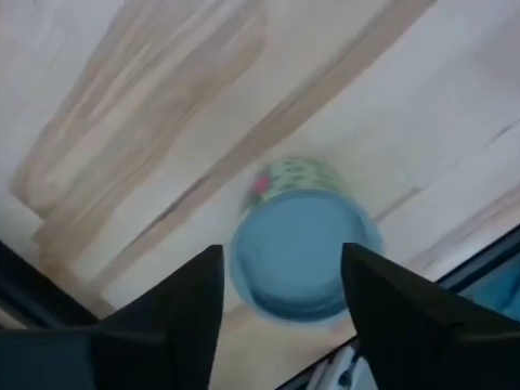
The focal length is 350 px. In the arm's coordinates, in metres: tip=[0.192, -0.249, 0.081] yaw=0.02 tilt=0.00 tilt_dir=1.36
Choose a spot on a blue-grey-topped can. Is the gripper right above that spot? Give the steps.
Blue-grey-topped can: pixel (306, 217)
Spot straight below the gripper: (275, 215)
Gap right in the picture ≈ 0.012 m
Gap up in the picture ≈ -0.001 m
Picture right, in the arm's axes = (cos(yaw), sin(yaw)) = (cos(0.02), sin(0.02)) = (1.000, 0.020)
Picture up, in the arm's axes = (-sin(yaw), cos(yaw)) = (-0.020, 1.000)
Move = gap right × picture right + gap up × picture up = 0.012 × (1.000, 0.020) + (-0.001) × (-0.020, 1.000) = (0.012, -0.001) m
New position = tip + move = (0.192, -0.249) + (0.012, -0.001) = (0.204, -0.250) m
Length of the move = √(0.012² + (-0.001)²) = 0.012 m
Lined up (within 0.02 m)? 0.012 < 0.02, so yes
